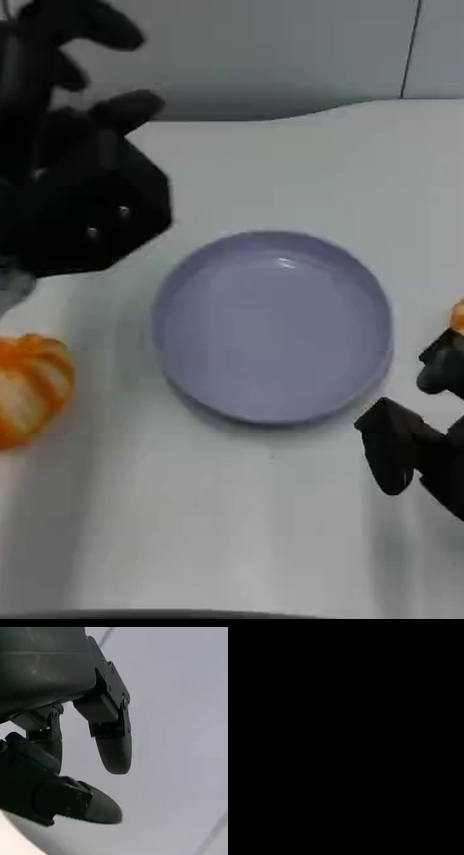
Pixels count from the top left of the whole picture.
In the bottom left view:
What's the z-distance of the surface at (167, 651) from the camera?

0.426 m

In terms of depth, which comes first from the camera: the surface at (8, 848) or the surface at (50, 842)?

The surface at (8, 848)

How far is the surface at (174, 702) from me, looking through this camera?

0.422 m

Could you check if the surface at (67, 768) is closer to the camera than 0.3 m?

Nope

What depth does the camera see the surface at (141, 776) at?

0.424 m

The surface at (98, 779) closer than 1 m to the lens?

Yep

